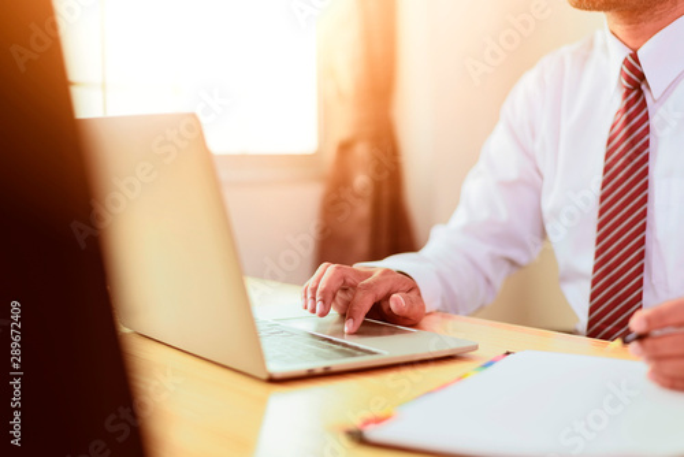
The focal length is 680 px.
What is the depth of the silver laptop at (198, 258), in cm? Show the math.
Edge pixels: (83, 118), (390, 364)
Physical size: about 37.6 cm
Apparent size = sqrt((390 - 83)^2 + (364 - 118)^2) = 393 px
Distance = focal length * physical size / apparent size = 680 * 37.6 / 393 = 65.1 cm
